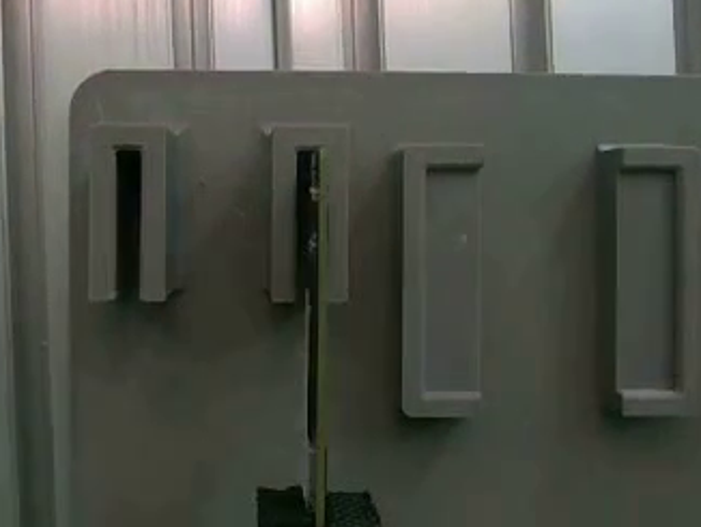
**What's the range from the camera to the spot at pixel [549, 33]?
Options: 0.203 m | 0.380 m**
0.203 m

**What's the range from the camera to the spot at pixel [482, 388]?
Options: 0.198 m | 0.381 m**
0.198 m

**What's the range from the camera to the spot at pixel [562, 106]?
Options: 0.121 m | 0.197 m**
0.197 m

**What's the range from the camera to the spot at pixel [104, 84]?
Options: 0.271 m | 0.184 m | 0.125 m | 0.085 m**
0.184 m

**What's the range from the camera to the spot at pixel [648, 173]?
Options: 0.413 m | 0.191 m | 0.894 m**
0.191 m

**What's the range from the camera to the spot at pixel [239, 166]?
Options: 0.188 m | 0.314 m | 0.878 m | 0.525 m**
0.188 m

